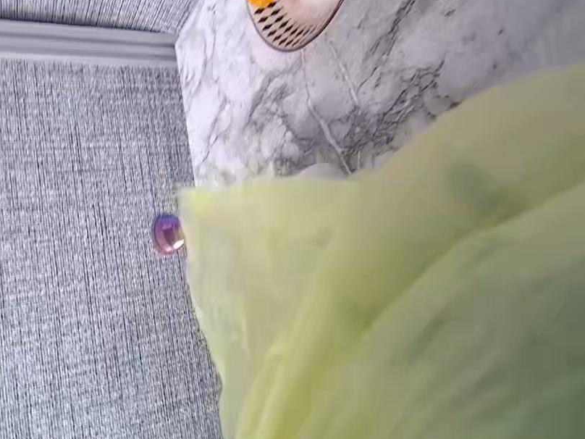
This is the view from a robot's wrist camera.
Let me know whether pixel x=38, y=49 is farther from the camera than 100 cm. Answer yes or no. No.
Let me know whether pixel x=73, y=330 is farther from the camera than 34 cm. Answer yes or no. Yes.
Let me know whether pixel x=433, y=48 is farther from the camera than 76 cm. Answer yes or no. No.
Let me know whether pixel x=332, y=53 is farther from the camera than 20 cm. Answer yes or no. Yes.
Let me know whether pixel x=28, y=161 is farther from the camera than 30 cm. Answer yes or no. Yes.
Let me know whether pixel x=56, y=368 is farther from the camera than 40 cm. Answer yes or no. Yes.
